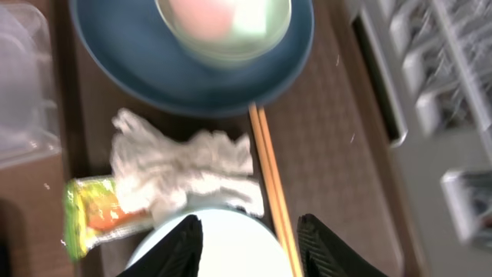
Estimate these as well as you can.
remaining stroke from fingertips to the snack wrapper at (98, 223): 7.1 cm
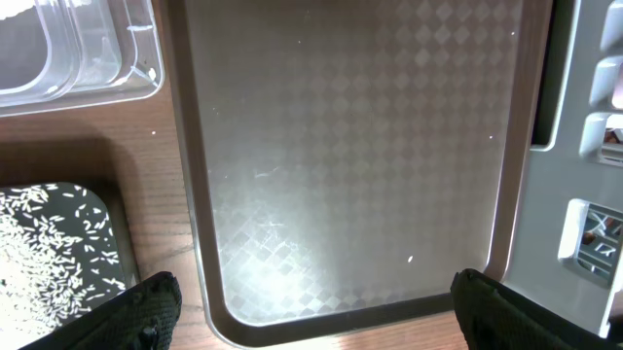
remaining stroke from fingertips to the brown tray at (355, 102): 18.6 cm
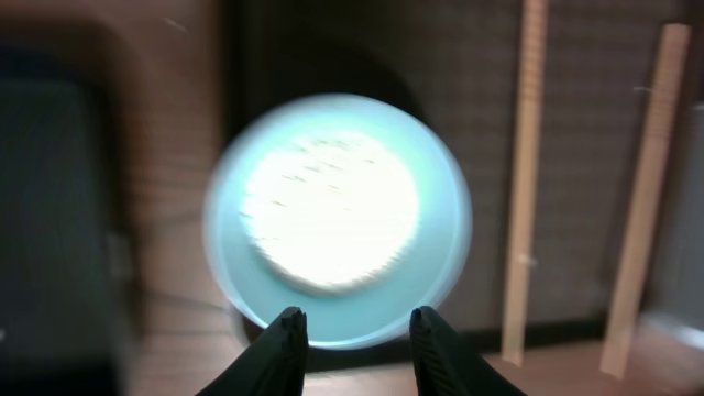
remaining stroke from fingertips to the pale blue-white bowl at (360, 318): 8.3 cm
